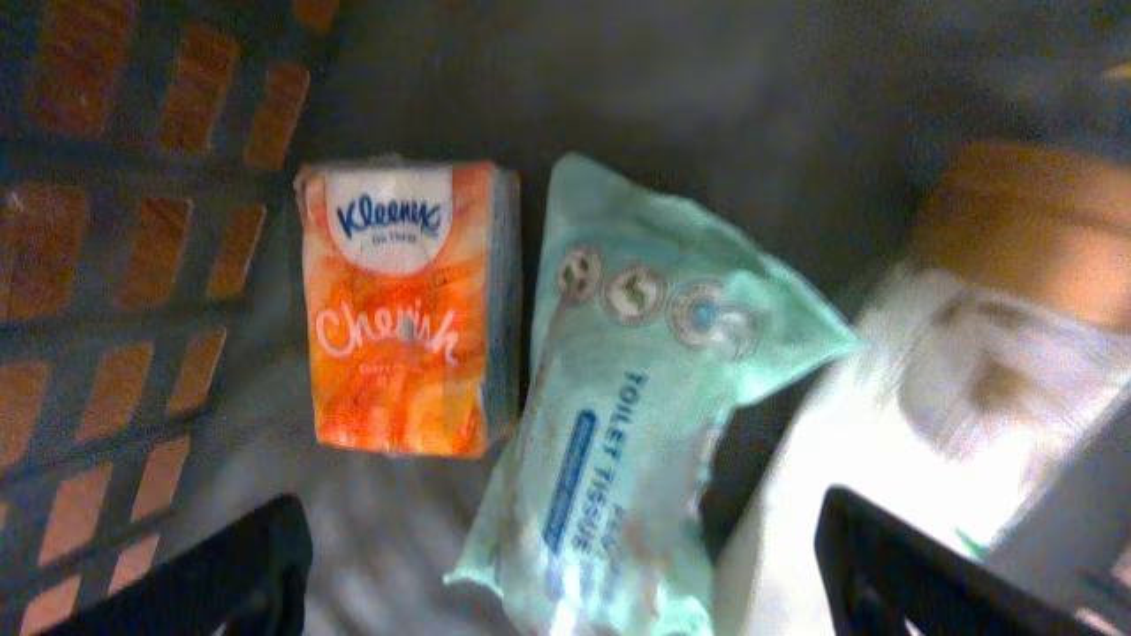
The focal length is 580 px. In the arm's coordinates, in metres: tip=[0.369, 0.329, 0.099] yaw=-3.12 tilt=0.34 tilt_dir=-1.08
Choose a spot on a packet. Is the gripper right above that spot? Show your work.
Packet: pixel (410, 227)
Going straight down, the gripper lands at: (587, 450)
Gap right in the image ≈ -0.048 m
Gap up in the image ≈ 0.048 m
Image right, in the arm's axes = (cos(yaw), sin(yaw)) = (cos(-3.12), sin(-3.12)) = (-1.000, -0.022)
Image up, in the arm's axes = (-sin(yaw), cos(yaw)) = (0.022, -1.000)
Move = gap right × image right + gap up × image up = -0.048 × (-1.000, -0.022) + 0.048 × (0.022, -1.000) = (0.049, -0.047) m
New position = tip + move = (0.369, 0.329) + (0.049, -0.047) = (0.418, 0.282) m
Distance to move = √(0.049² + (-0.047)²) = 0.068 m
Lined up (within 0.02 m)? 0.068 ≥ 0.02, so no
